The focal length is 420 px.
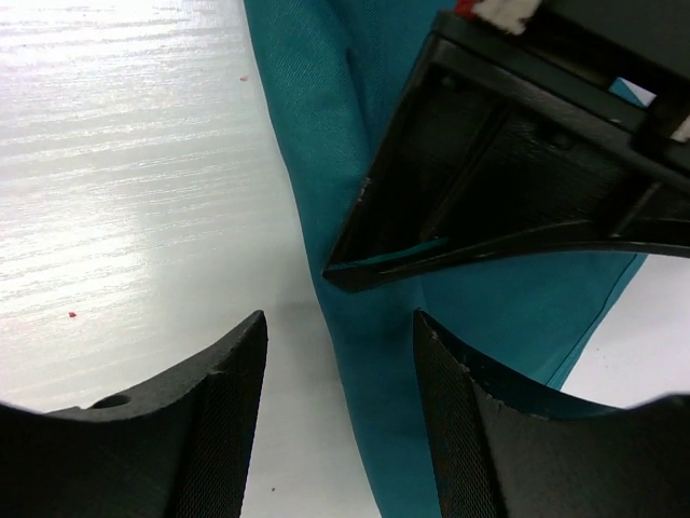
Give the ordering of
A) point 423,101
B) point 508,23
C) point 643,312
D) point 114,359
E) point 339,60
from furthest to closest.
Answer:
point 643,312
point 114,359
point 339,60
point 423,101
point 508,23

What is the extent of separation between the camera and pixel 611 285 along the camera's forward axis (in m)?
0.20

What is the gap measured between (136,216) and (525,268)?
0.15 m

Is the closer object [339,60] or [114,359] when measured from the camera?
[339,60]

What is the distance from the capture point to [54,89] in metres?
0.12

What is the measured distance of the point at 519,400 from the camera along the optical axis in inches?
2.84

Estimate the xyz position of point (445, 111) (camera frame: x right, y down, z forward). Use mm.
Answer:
(25, -36, 101)

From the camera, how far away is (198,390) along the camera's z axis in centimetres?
8.0

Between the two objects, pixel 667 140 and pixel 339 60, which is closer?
pixel 667 140

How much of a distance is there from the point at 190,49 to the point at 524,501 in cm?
14.6

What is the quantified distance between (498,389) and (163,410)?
0.06 m

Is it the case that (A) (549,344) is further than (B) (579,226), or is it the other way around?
(A) (549,344)

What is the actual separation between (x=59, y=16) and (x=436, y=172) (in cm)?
11.8

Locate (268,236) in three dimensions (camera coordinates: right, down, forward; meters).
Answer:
(-0.027, -0.008, 0.154)

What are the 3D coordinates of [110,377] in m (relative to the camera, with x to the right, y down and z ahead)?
(-0.083, 0.042, 0.149)

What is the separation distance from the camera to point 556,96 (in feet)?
0.28

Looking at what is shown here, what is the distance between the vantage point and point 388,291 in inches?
6.21

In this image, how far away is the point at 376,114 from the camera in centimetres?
13.6

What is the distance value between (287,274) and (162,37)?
88 millimetres

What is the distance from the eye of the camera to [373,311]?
0.16m

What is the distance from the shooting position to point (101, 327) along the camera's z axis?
0.473 feet

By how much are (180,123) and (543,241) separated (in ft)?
0.38

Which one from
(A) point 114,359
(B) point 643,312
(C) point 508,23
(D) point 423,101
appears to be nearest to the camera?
(C) point 508,23
